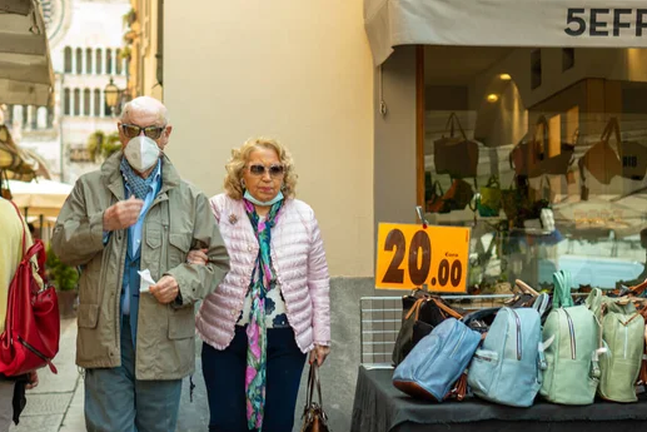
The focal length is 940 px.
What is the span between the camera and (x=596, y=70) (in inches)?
270

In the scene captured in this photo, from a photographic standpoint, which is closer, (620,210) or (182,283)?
(182,283)

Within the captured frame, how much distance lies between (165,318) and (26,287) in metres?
0.64

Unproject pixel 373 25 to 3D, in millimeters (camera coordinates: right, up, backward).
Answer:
(320, 1219, -6072)

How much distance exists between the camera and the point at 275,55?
642cm

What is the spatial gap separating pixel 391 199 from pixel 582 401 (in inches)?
113

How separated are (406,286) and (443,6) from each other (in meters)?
1.75

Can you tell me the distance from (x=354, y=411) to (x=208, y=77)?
2916mm

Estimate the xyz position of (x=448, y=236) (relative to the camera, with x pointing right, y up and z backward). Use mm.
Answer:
(600, -96, -4535)

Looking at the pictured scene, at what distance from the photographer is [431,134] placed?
6.50 metres

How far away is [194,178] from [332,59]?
1.24m

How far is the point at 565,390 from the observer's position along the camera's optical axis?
3.65 m

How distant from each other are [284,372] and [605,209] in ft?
11.7

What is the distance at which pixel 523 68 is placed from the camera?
668 cm

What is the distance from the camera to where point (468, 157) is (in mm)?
6735

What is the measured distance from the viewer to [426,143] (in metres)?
6.46

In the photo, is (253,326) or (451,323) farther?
(253,326)

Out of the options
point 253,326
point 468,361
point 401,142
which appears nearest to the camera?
point 468,361

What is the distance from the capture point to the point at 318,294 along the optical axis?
15.3 ft

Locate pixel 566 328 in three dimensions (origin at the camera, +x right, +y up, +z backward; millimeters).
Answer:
(933, -433, -3642)

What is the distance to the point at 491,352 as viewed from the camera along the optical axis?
3586 mm

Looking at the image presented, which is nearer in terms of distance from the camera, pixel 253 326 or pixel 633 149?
pixel 253 326

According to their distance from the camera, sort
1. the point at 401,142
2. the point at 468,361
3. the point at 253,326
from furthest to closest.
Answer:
the point at 401,142 → the point at 253,326 → the point at 468,361
